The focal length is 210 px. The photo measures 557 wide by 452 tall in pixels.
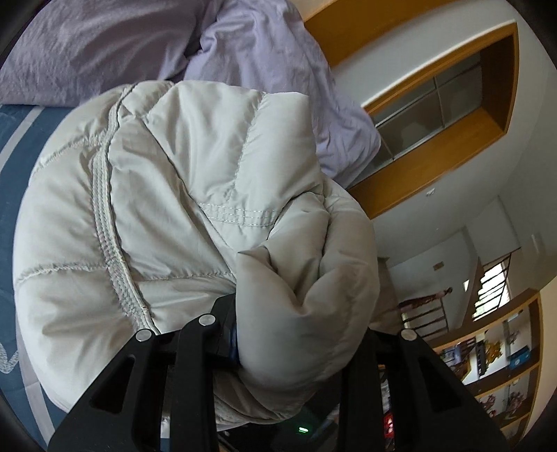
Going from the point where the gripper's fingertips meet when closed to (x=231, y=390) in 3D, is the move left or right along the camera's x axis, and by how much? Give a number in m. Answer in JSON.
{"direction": "left", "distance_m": 0.020}

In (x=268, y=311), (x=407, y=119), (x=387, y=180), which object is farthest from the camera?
(x=387, y=180)

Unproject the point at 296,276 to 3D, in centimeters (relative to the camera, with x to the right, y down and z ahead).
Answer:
(0.7, 2.0, 7.9)

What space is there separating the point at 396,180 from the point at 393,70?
101.7 centimetres

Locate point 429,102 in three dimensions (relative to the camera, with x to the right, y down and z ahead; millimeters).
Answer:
(890, -718, 849)

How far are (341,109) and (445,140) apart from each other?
1.090 metres

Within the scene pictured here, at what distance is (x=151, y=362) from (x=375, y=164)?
5.530ft

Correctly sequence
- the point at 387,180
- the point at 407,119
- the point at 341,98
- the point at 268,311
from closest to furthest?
the point at 268,311 → the point at 341,98 → the point at 407,119 → the point at 387,180

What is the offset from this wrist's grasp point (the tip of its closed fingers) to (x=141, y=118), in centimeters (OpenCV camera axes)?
(-12.1, -13.0, 1.2)

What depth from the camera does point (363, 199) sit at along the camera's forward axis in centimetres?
151.4

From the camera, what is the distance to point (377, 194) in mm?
1427

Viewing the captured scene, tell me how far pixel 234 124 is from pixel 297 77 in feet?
1.025

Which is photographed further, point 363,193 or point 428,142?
point 363,193

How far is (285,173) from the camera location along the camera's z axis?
0.110 metres

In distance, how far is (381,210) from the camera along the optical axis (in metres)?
1.373

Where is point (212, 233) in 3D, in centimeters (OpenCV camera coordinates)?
(-4.2, 0.6, 13.2)

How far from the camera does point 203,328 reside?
7.0 centimetres

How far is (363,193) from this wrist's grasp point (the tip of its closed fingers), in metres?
1.561

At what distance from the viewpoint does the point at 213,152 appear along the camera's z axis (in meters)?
0.127

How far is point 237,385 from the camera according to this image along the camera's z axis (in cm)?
7.1

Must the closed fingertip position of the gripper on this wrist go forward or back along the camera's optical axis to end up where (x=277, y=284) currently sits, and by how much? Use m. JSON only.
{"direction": "back", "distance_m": 0.063}

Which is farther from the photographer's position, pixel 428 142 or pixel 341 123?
pixel 428 142

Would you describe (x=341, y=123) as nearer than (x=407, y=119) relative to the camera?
Yes

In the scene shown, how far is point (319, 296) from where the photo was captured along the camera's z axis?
6.4 centimetres

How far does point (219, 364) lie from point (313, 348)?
37mm

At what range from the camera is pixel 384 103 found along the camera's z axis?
522 mm

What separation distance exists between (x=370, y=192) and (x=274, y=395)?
1.608 metres
